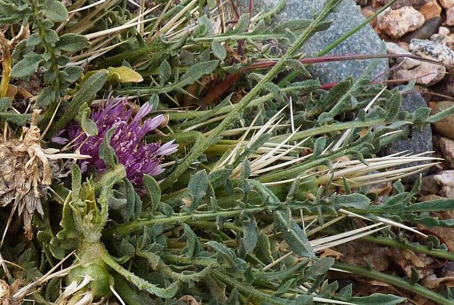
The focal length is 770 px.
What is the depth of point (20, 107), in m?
0.201
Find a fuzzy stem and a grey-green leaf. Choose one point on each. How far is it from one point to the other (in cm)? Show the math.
Fuzzy stem: at (185, 218), depth ≈ 18.5 cm
Grey-green leaf: at (152, 191), depth ≈ 18.9 cm
Difference in the image plane ≈ 1.0 cm
Depth difference = 18.9 - 18.5 = 0.4 cm
Total distance = √(difference in the image plane² + depth difference²) = √(1.0² + 0.4²) = 1.1 cm
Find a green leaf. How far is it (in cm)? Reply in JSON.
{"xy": [141, 281], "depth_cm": 17.5}
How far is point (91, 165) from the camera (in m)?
0.196
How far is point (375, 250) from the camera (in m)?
0.251
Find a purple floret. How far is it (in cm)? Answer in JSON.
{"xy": [124, 140], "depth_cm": 19.6}
